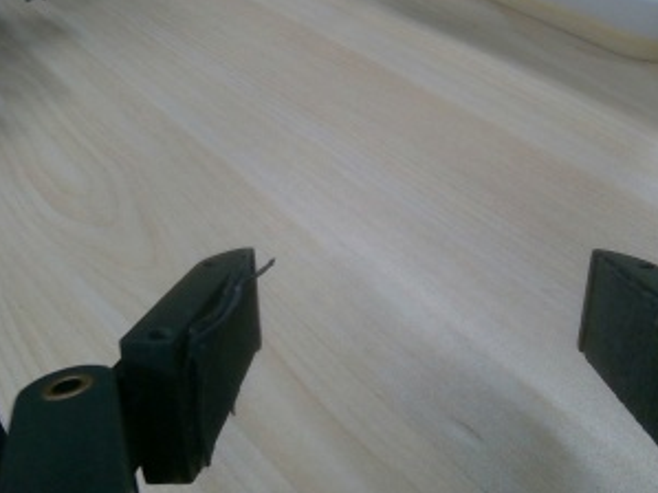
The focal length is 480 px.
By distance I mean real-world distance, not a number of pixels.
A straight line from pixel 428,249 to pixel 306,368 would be 5.6 centimetres long.
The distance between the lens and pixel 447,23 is 22.0 centimetres.
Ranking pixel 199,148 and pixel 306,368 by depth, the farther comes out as pixel 199,148.
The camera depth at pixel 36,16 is 30.8 centimetres.
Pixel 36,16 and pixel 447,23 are 25.2 centimetres apart.
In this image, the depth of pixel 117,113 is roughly 23.8 centimetres.
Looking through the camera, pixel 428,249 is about 16.1 centimetres away.
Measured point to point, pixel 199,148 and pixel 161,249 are 5.1 centimetres apart.
